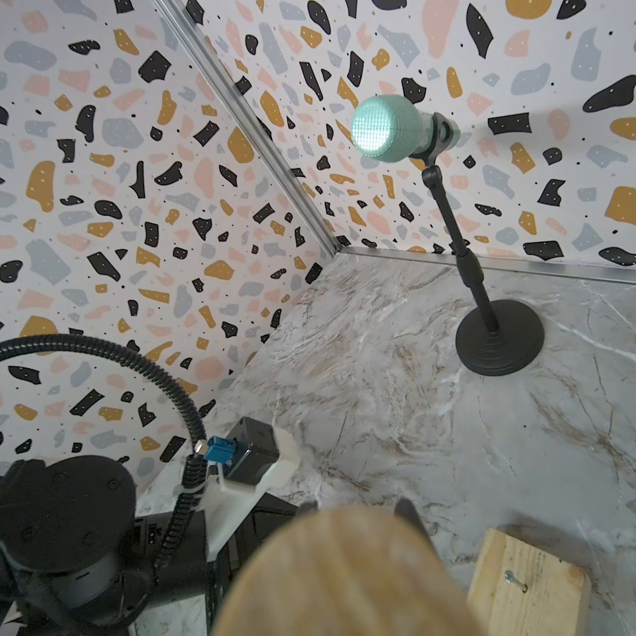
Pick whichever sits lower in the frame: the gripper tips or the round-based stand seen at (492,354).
The gripper tips
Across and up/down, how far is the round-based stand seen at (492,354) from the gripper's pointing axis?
Right: 0.177 m, then down: 0.165 m
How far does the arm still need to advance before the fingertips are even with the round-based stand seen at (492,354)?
0.339 m
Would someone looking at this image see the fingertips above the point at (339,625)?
Yes
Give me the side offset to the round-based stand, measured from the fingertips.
Right: 0.177 m
